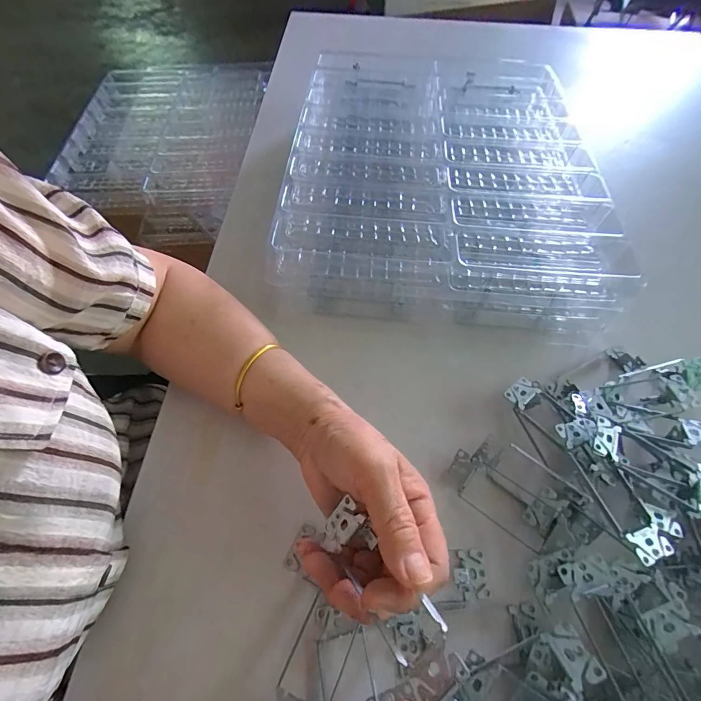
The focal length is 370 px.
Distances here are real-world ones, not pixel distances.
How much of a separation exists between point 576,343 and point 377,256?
0.228 metres

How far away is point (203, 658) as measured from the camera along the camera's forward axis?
260 millimetres

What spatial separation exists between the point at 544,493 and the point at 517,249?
0.764 ft

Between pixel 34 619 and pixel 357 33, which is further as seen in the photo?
pixel 357 33

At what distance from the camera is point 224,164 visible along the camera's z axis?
2.173 feet

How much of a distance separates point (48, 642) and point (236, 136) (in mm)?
780

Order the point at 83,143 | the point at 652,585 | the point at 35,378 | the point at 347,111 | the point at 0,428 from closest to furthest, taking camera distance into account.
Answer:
the point at 0,428 → the point at 35,378 → the point at 652,585 → the point at 347,111 → the point at 83,143

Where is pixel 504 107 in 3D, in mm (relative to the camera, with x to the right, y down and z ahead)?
(211, -333, 509)

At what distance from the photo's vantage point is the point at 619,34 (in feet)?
2.238

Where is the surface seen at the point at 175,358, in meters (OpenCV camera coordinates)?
(-0.153, 0.007, 0.324)

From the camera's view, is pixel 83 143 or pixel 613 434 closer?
pixel 613 434

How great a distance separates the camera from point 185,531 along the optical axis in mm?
296

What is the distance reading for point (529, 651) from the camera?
0.827 ft

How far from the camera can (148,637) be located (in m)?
0.266

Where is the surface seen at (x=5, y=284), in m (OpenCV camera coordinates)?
(-0.188, -0.036, 0.202)

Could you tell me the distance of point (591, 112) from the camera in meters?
0.790

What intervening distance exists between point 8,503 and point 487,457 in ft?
1.036

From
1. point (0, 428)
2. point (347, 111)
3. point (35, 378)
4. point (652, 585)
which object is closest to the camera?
point (0, 428)

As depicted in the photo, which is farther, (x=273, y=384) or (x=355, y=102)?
(x=355, y=102)

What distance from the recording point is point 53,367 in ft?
0.674

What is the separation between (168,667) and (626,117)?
45.93 inches

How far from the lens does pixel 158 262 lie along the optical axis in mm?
340

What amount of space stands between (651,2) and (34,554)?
8.585ft
